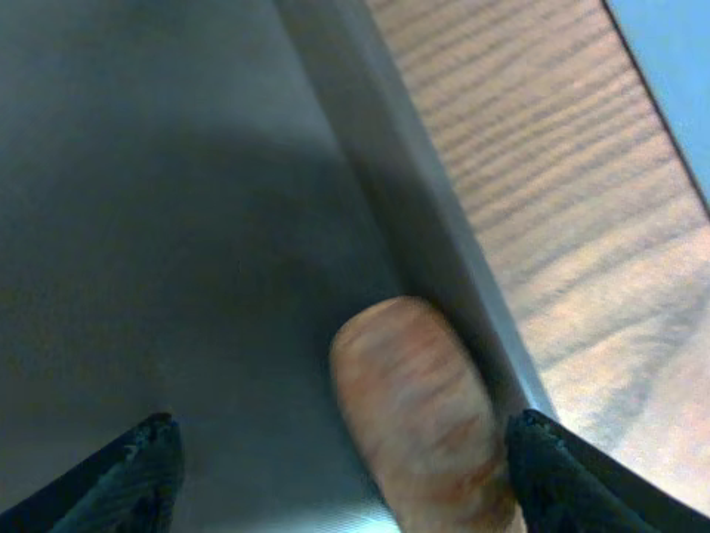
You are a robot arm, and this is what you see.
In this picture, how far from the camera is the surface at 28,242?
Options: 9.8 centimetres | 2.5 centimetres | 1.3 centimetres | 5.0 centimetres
9.8 centimetres

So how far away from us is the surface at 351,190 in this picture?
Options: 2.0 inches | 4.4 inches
4.4 inches

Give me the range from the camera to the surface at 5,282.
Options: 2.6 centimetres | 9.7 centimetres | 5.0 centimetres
9.7 centimetres

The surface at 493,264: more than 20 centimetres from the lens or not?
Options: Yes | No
No

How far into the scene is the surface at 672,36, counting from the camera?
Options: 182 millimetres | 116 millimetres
116 millimetres

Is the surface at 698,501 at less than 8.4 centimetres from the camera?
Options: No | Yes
No

